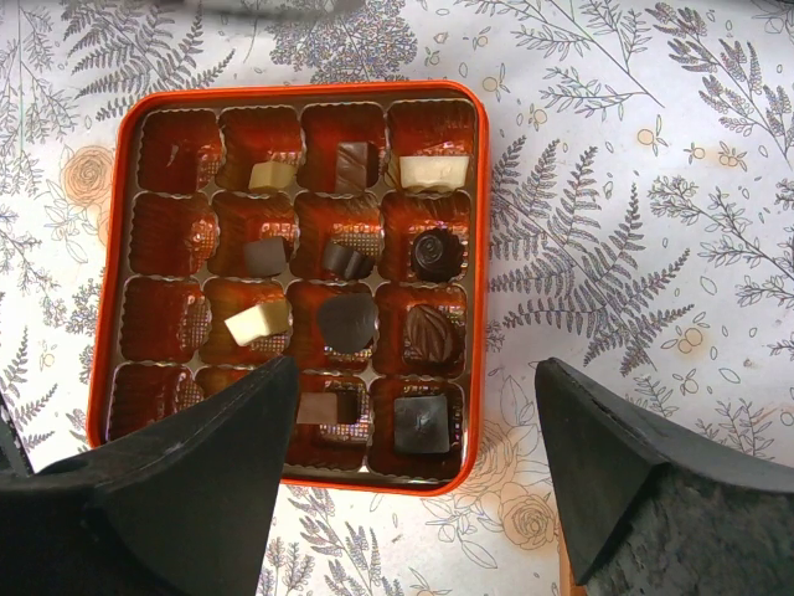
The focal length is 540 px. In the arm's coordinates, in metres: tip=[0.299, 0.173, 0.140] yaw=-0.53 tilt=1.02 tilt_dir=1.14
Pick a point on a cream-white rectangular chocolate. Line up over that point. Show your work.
Cream-white rectangular chocolate: pixel (261, 322)
Where the gripper would land: (451, 374)
Error right in the image ≈ -0.095 m
Error up in the image ≈ 0.026 m
Image right, in the arm's axes = (cos(yaw), sin(yaw)) = (cos(-0.53), sin(-0.53)) = (0.863, -0.506)
Image up, in the arm's axes = (-sin(yaw), cos(yaw)) = (0.506, 0.863)
Move = error right * image right + error up * image up = -0.095 * (0.863, -0.506) + 0.026 * (0.506, 0.863) = (-0.069, 0.071) m
New position = tip + move = (0.299, 0.173) + (-0.069, 0.071) = (0.230, 0.244) m
Distance to move = sqrt((-0.069)^2 + 0.071^2) = 0.099 m
Lined up already (within 0.02 m)? 0.099 >= 0.02, so no
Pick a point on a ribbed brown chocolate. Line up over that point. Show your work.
Ribbed brown chocolate: pixel (433, 342)
Where the gripper would land: (451, 374)
Error right in the image ≈ -0.012 m
Error up in the image ≈ 0.017 m
Image right, in the arm's axes = (cos(yaw), sin(yaw)) = (cos(-0.53), sin(-0.53)) = (0.863, -0.506)
Image up, in the arm's axes = (-sin(yaw), cos(yaw)) = (0.506, 0.863)
Move = error right * image right + error up * image up = -0.012 * (0.863, -0.506) + 0.017 * (0.506, 0.863) = (-0.002, 0.021) m
New position = tip + move = (0.299, 0.173) + (-0.002, 0.021) = (0.297, 0.194) m
Distance to move = sqrt((-0.002)^2 + 0.021^2) = 0.021 m
Lined up already (within 0.02 m)? 0.021 >= 0.02, so no
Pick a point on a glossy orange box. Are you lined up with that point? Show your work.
Glossy orange box: pixel (195, 135)
Where the gripper would land: (451, 374)
Error right in the image ≈ -0.141 m
Error up in the image ≈ 0.132 m
Image right, in the arm's axes = (cos(yaw), sin(yaw)) = (cos(-0.53), sin(-0.53)) = (0.863, -0.506)
Image up, in the arm's axes = (-sin(yaw), cos(yaw)) = (0.506, 0.863)
Move = error right * image right + error up * image up = -0.141 * (0.863, -0.506) + 0.132 * (0.506, 0.863) = (-0.055, 0.185) m
New position = tip + move = (0.299, 0.173) + (-0.055, 0.185) = (0.244, 0.358) m
Distance to move = sqrt((-0.055)^2 + 0.185^2) = 0.193 m
Lined up (within 0.02 m)? 0.193 >= 0.02, so no
